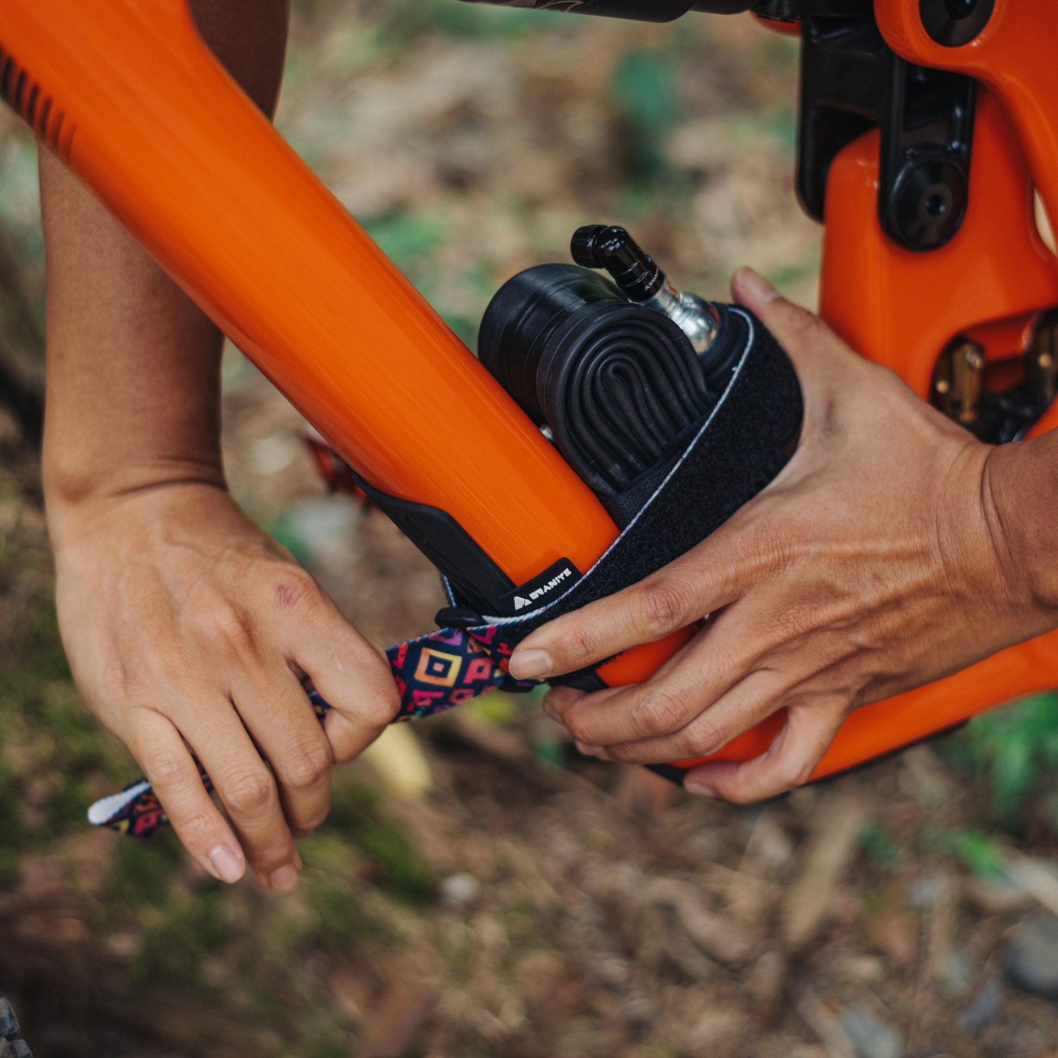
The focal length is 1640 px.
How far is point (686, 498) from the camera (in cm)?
58.2
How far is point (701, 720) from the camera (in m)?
0.594
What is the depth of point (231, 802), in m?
0.578
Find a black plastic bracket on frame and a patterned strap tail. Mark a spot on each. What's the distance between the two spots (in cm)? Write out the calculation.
Black plastic bracket on frame: pixel (903, 126), depth ≈ 60.9 cm
Patterned strap tail: pixel (418, 689), depth ≈ 59.9 cm
Difference in the image plane ≈ 27.6 cm
Depth difference = 60.9 − 59.9 = 1.0 cm
Distance = √(difference in the image plane² + depth difference²) = √(27.6² + 1.0²) = 27.6 cm
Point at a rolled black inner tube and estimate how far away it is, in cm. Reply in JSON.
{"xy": [595, 372], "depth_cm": 55.7}
